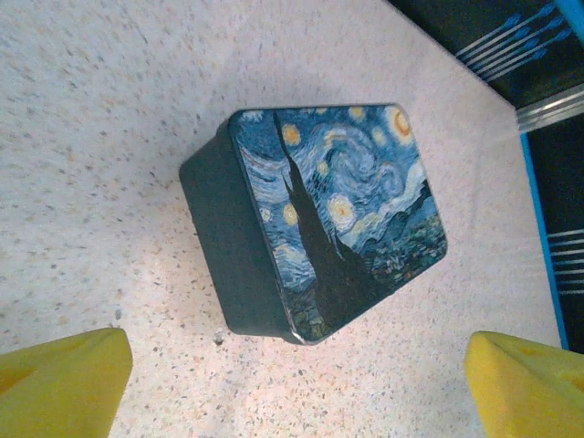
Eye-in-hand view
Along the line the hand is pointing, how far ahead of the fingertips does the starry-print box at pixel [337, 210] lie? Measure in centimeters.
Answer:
12.5 cm
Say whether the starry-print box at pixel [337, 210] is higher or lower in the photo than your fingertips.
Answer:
Higher
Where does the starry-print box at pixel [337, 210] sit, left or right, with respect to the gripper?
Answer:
Right
